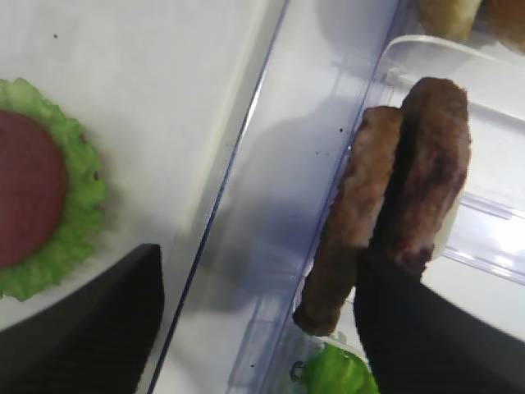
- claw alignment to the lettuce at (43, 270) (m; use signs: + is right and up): (-0.115, -0.051)
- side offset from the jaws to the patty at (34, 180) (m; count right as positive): -0.115
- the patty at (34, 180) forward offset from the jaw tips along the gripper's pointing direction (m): 0.086
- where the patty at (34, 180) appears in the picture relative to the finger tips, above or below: above
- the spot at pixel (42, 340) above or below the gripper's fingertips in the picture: below
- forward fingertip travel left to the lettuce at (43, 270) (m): 0.075
